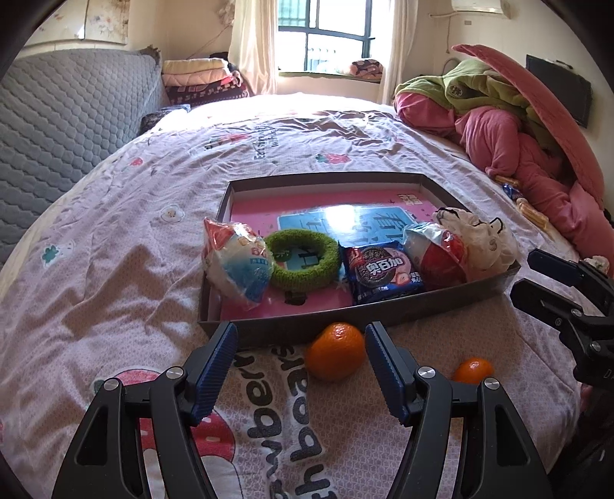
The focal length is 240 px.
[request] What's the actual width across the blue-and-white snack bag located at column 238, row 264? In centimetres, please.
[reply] 5.2 centimetres.
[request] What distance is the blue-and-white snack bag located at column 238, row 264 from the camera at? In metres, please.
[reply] 0.153 metres.
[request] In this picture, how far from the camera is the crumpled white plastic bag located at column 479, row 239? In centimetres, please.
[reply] 16.2 centimetres.
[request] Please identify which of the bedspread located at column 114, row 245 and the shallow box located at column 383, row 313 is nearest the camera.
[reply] The shallow box.
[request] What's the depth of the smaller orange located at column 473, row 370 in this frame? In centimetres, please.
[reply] 12.3 centimetres.
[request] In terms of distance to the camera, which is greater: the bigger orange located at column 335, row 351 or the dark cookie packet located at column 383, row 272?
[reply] The dark cookie packet.
